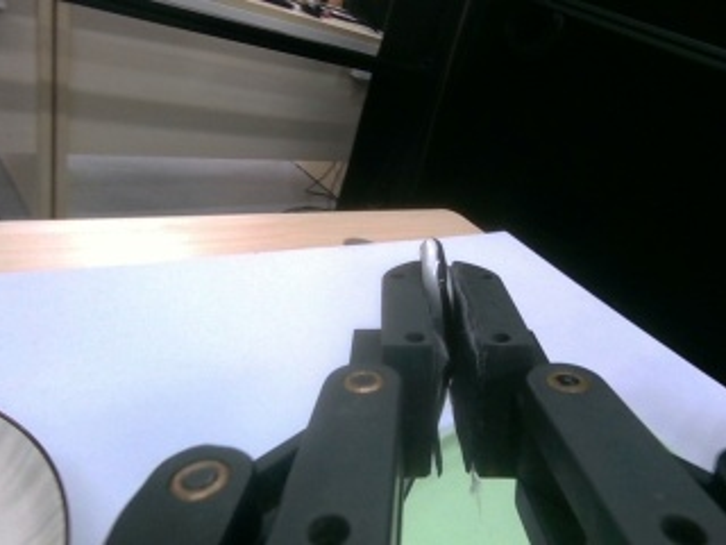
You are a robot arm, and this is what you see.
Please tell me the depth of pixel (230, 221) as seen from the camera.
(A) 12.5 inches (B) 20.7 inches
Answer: B
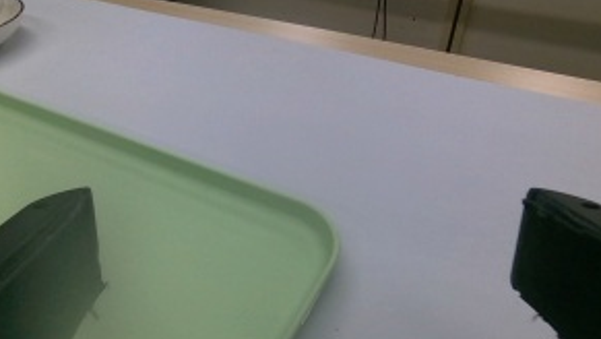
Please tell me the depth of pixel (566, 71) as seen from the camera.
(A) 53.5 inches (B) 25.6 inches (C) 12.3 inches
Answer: A
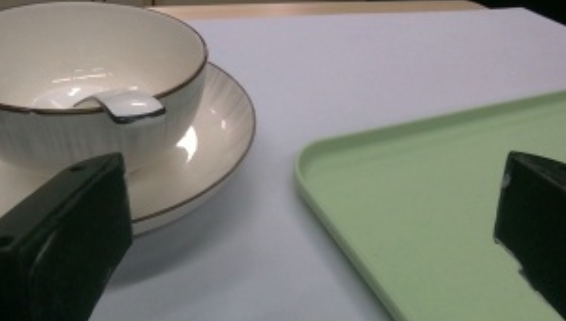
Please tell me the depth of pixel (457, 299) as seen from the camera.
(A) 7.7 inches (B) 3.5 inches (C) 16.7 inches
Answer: A
